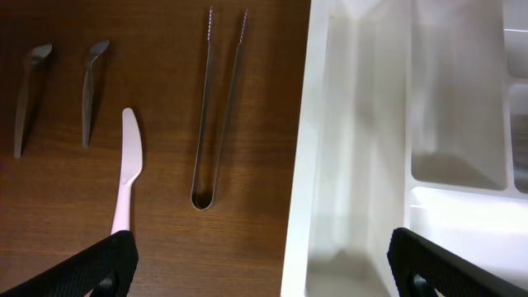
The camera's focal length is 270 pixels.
Which side of the tray at (371,124) do I nudge, left or right, so it ends up farther from the middle of the image?
left
Would the left arm have the shorter reach to the pale plastic knife at (125,173), if arms stood at the photo's left and right edges?
yes
